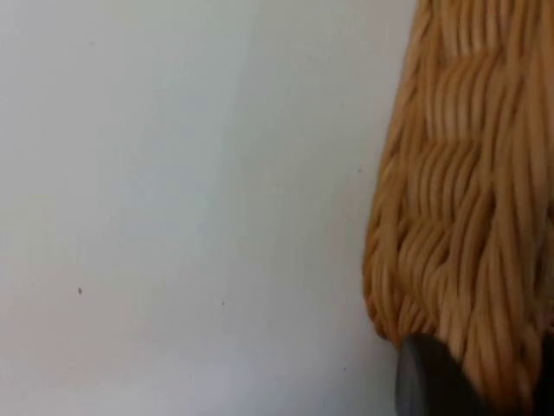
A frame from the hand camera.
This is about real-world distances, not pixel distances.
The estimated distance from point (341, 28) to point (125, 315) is 10.6 cm.
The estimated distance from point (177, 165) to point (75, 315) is 4.4 cm.
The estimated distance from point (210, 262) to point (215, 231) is 0.9 cm.
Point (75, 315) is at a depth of 12.7 cm.
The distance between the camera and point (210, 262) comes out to 14.7 cm.
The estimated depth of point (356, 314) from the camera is 18.0 cm.
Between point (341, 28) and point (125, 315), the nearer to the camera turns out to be point (125, 315).
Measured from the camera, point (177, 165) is 13.8 cm away.
